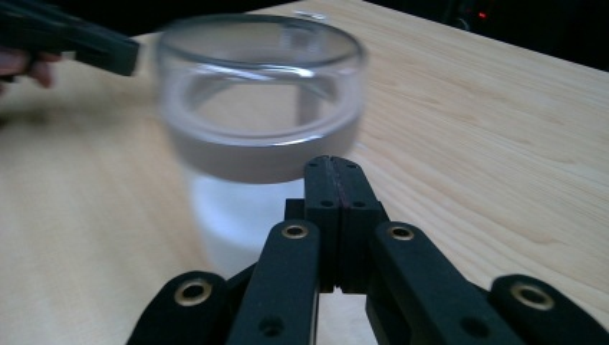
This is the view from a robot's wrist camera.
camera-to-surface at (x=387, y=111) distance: 28.7 cm.
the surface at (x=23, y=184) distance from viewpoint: 20.1 cm.
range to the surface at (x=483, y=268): 17.1 cm.
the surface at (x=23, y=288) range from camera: 15.1 cm.
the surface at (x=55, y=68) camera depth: 32.5 cm.
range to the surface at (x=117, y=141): 23.9 cm.
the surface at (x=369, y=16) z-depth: 50.1 cm.
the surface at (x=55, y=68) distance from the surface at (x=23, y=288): 27.0 cm.
